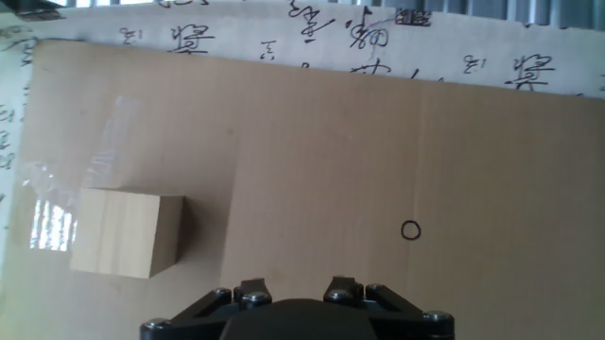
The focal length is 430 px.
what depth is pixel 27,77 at 40.2cm
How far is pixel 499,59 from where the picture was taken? 36.6cm
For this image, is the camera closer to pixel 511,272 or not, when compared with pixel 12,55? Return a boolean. True
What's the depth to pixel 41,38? 40.3cm
